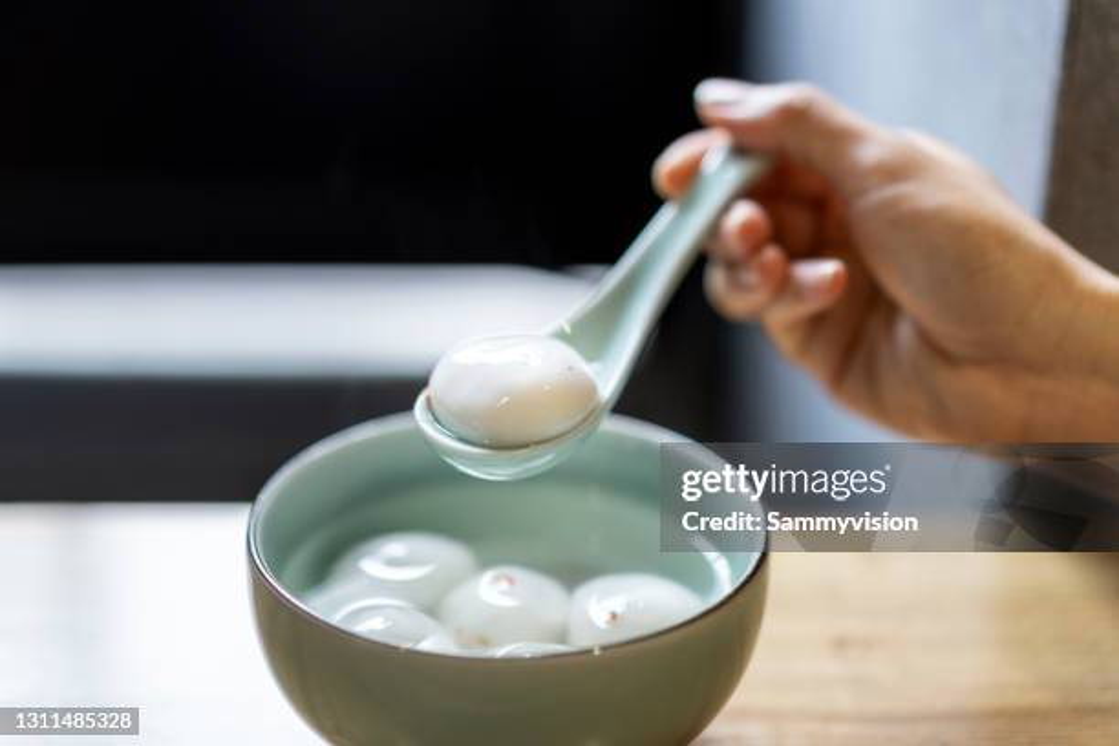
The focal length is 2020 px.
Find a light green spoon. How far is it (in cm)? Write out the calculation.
Pixel: (615, 317)
Opposite edges: (476, 474), (754, 156)
Size in pixels = √((754 - 476)² + (474 - 156)²) = 422 px
True size ≈ 10.8 cm
Distance = focal length · true size / size in pixels = 2020 · 10.8 / 422 = 51.7 cm
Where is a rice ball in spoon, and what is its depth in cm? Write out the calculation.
Pixel: (511, 390)
Opposite edges: (428, 394), (596, 386)
Size in pixels = √((596 - 428)² + (394 - 386)²) = 168 px
True size ≈ 3.8 cm
Distance = focal length · true size / size in pixels = 2020 · 3.8 / 168 = 45.7 cm
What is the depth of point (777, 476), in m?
0.500
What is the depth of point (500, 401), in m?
0.454
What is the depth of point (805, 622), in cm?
48.9
